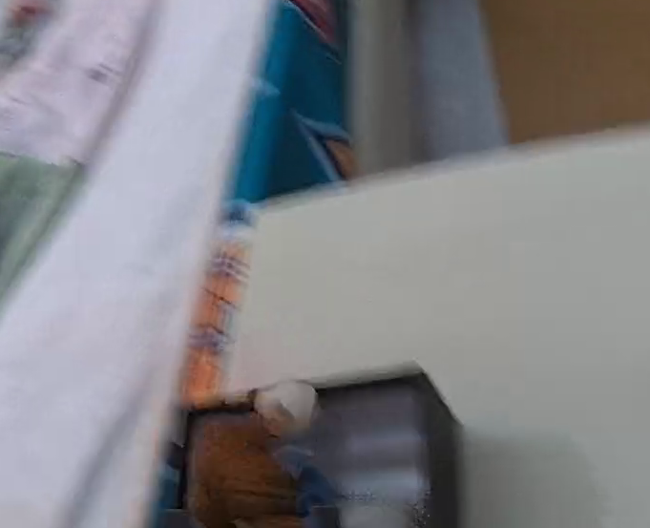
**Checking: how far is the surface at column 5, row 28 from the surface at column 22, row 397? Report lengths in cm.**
80.6 cm

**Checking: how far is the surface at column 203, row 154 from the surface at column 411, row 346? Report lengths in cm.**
24.0 cm

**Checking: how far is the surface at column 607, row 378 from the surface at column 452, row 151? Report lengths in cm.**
77.3 cm

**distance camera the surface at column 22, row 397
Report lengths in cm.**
38.0 cm

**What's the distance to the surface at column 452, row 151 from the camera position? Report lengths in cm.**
95.1 cm

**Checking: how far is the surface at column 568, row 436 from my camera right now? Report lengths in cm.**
21.5 cm

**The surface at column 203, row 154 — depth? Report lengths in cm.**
43.1 cm

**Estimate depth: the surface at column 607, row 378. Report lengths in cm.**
22.0 cm

